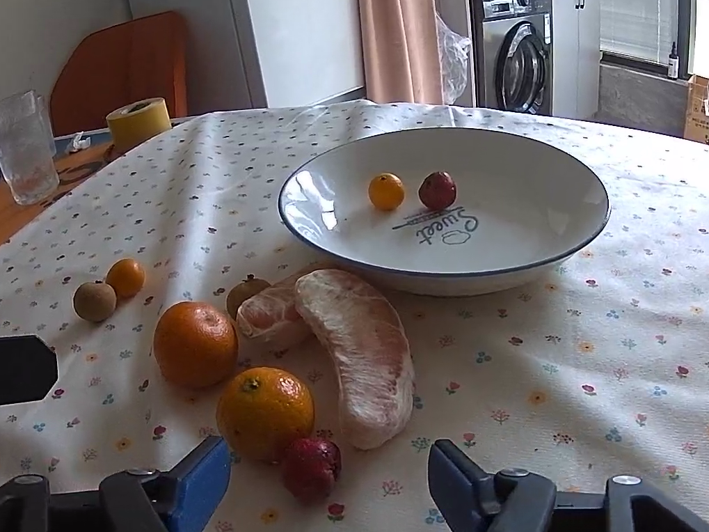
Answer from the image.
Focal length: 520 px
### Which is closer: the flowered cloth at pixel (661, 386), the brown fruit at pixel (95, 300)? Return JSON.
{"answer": "flowered cloth"}

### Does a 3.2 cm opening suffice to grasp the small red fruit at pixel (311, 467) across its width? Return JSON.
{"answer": true}

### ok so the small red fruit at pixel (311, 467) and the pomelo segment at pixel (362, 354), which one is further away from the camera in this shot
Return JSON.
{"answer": "pomelo segment"}

